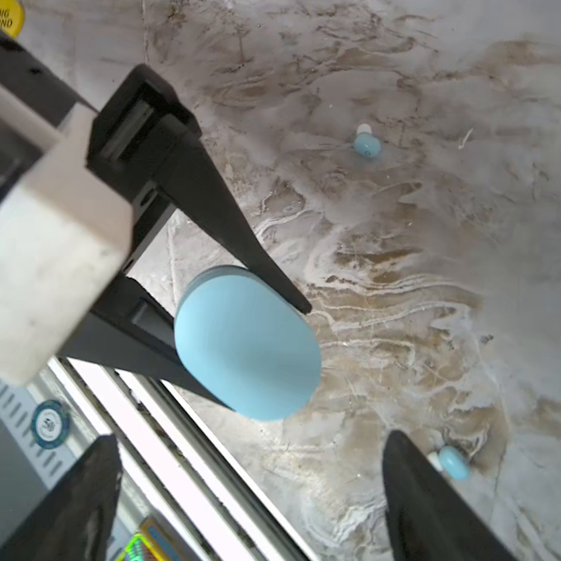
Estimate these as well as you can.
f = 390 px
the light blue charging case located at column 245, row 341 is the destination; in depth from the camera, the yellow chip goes closer
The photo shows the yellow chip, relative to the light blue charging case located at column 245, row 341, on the left.
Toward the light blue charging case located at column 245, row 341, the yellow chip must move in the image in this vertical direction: down.
